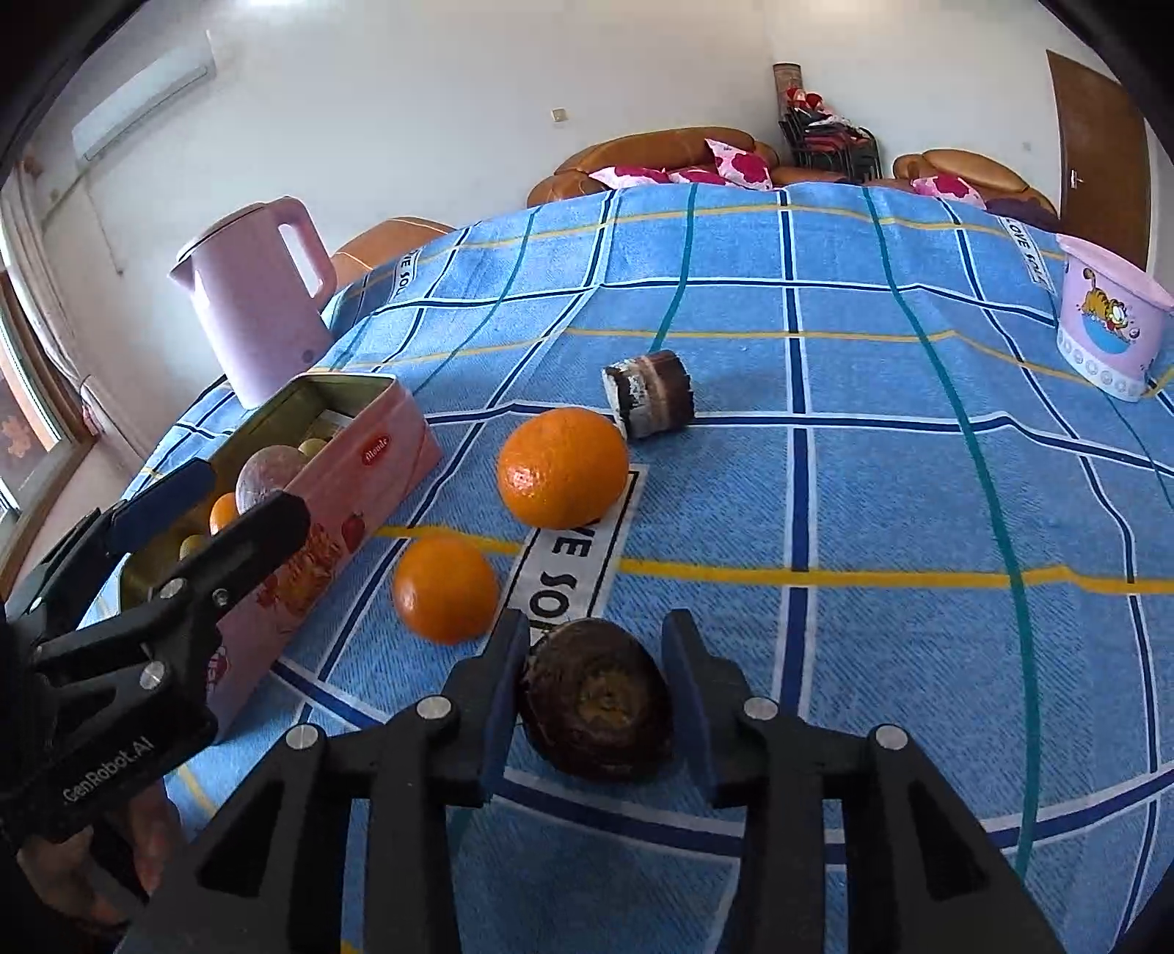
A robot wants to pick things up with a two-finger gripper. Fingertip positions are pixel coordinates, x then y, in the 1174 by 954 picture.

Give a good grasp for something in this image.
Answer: [[484, 476], [667, 507]]

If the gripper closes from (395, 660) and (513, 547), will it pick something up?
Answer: Yes

